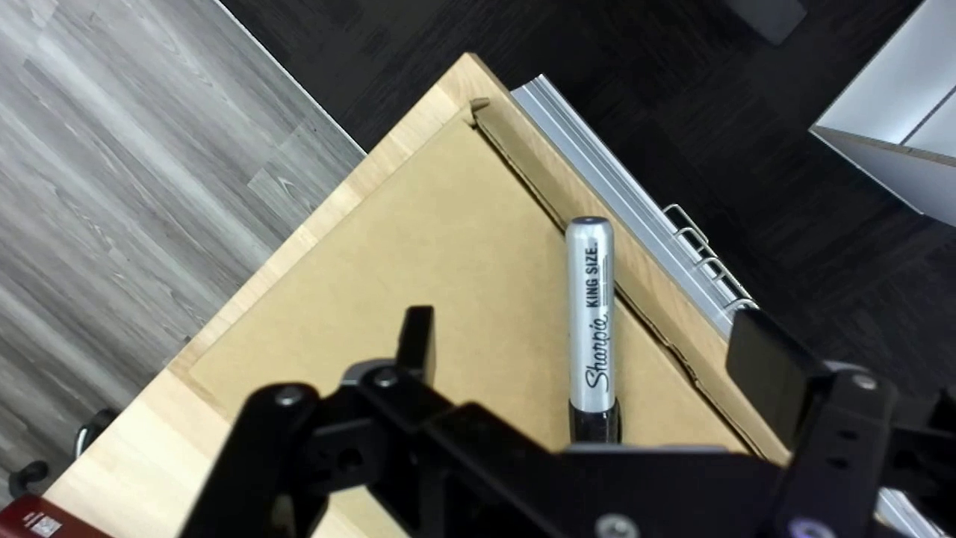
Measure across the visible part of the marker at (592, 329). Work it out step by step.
True span ~ 1.9 cm
Opposite edges: (569, 330), (612, 329)
Span in pixels = sqrt((612 - 569)**2 + (330 - 329)**2) = 43 px
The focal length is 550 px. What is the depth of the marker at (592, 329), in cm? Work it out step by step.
Depth = focal length * true span / span in pixels = 550 * 1.9 / 43 = 24.3 cm
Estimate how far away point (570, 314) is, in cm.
25.3
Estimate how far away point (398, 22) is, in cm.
111.5
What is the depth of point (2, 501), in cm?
172.8
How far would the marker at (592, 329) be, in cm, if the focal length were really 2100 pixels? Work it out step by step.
Depth = focal length * true span / span in pixels = 2100 * 1.9 / 43 = 92.8 cm
